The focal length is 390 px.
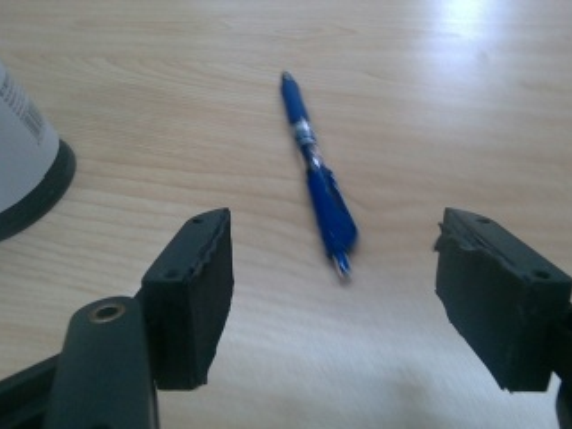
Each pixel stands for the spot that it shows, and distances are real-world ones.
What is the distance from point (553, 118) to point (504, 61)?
5.6 centimetres

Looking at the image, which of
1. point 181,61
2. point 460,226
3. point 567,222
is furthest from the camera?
point 181,61

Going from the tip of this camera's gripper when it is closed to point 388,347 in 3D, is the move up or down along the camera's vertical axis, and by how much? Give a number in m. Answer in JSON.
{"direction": "down", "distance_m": 0.043}

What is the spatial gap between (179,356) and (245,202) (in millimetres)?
127

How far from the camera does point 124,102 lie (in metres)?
0.264

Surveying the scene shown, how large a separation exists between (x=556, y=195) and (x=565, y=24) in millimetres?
156

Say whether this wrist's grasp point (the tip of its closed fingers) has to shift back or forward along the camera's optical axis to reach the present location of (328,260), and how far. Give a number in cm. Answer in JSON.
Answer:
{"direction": "forward", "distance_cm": 5.7}

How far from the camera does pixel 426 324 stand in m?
0.146

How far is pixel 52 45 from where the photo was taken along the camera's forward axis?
0.330 metres

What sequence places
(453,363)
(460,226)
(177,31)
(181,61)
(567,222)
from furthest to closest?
1. (177,31)
2. (181,61)
3. (567,222)
4. (453,363)
5. (460,226)

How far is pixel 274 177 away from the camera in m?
0.203

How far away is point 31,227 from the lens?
205 millimetres

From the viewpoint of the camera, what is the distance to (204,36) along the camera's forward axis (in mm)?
304

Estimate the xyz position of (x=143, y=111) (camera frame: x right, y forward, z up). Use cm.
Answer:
(-9.1, 25.4, 6.6)

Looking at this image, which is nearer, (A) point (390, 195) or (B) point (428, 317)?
(B) point (428, 317)

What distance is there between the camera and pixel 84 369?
0.183ft

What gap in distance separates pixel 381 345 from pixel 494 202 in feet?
0.285

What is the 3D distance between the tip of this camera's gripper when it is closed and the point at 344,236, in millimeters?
55

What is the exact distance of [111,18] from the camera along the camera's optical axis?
0.348 metres

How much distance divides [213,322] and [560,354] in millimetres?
67

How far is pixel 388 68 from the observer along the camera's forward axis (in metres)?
0.247

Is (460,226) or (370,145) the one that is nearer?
(460,226)

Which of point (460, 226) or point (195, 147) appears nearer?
point (460, 226)

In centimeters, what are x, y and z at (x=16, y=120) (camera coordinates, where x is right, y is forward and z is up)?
(-12.6, 18.7, 4.4)

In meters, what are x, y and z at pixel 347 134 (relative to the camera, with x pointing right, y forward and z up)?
(0.035, 0.215, 0.044)

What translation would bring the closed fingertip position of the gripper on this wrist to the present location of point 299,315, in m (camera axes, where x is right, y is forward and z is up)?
(-0.008, 0.044, -0.034)

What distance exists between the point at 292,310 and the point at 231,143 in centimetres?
10.8
